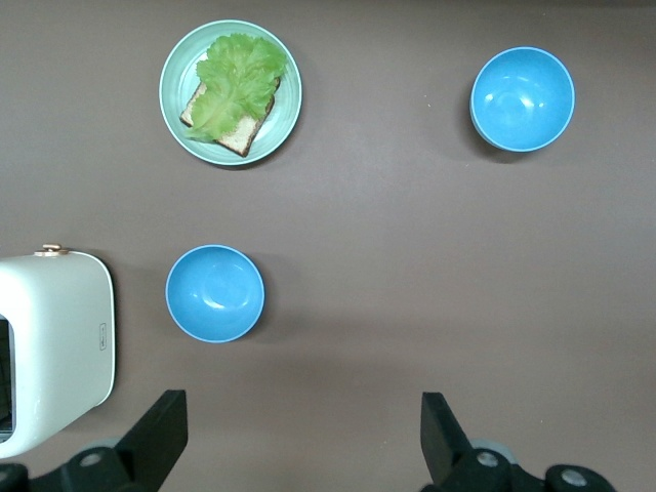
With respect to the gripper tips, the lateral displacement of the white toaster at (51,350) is 0.32 meters to the left.
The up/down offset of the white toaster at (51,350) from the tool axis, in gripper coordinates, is 0.08 meters down.
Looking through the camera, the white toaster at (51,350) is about 0.46 meters away.
